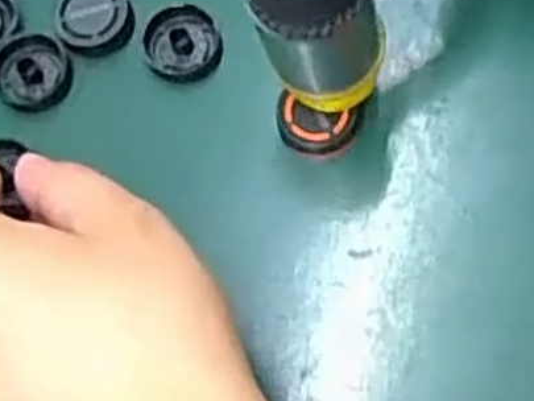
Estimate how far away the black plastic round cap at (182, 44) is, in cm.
34.5
